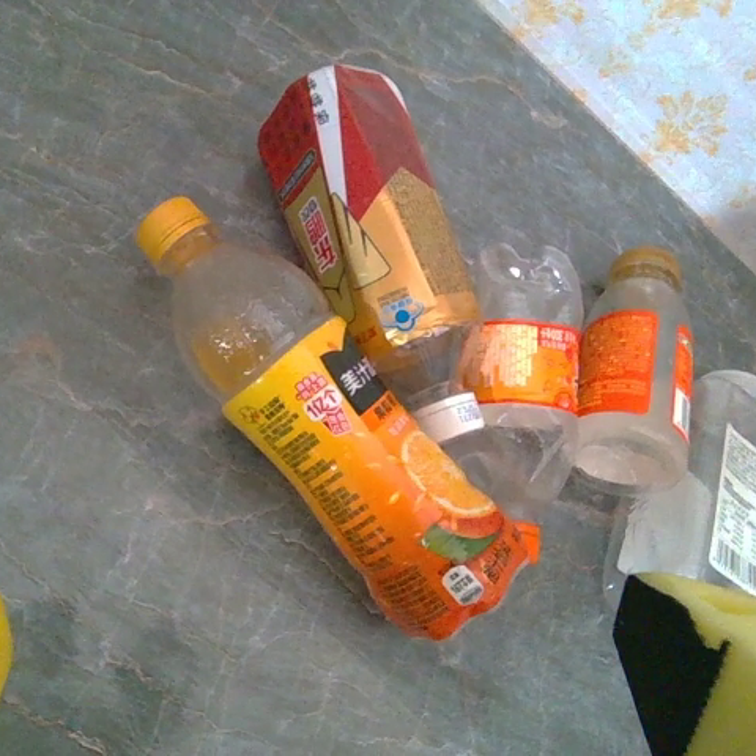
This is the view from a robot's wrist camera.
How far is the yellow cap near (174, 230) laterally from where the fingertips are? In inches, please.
Maybe 2.2 in left.
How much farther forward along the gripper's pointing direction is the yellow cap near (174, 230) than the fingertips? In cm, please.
The yellow cap near (174, 230) is 18.1 cm ahead.
